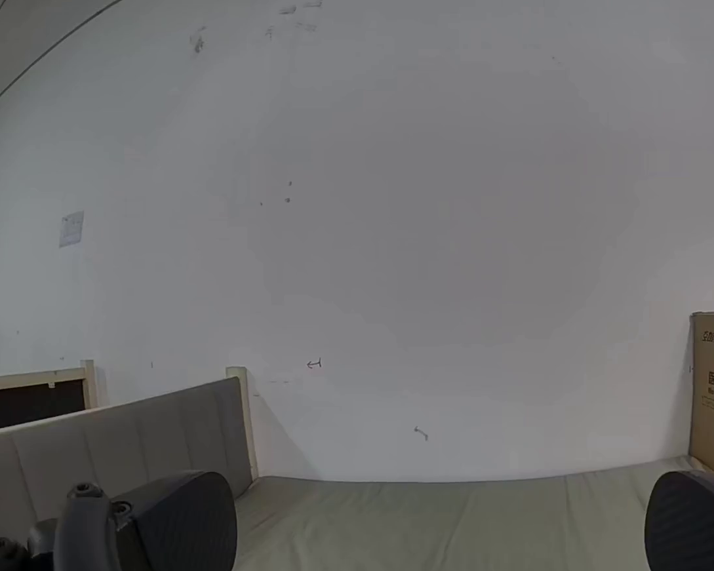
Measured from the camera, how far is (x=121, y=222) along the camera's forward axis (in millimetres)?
1477

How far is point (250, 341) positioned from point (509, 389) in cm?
85.6

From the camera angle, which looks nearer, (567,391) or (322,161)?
(567,391)

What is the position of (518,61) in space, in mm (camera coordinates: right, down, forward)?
(533, -817, 1091)

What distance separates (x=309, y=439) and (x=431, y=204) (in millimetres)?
855

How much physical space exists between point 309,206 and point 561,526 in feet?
3.890

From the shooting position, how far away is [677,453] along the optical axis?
0.837 metres

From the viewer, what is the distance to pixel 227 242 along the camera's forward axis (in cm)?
130.4

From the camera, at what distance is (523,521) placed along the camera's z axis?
0.722m

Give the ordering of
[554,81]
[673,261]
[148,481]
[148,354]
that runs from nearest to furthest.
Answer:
[148,481], [673,261], [554,81], [148,354]

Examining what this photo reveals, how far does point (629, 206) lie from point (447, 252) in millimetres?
629

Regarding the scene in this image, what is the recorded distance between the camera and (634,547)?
48.7cm

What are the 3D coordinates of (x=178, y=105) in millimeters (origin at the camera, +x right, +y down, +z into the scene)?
(-830, -789, 1453)

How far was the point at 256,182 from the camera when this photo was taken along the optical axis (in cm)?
129.6

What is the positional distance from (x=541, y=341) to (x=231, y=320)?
3.366ft

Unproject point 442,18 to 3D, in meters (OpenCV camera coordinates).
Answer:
(0.269, -1.032, 1.177)

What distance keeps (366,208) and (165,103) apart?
114.1 centimetres

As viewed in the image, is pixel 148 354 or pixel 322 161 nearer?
pixel 322 161

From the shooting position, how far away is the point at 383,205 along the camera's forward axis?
1.166m

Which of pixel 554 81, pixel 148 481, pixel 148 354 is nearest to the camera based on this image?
pixel 148 481

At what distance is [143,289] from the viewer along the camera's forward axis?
140.4 centimetres

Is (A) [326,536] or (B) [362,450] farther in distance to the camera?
(B) [362,450]

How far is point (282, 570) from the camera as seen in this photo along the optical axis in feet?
2.089
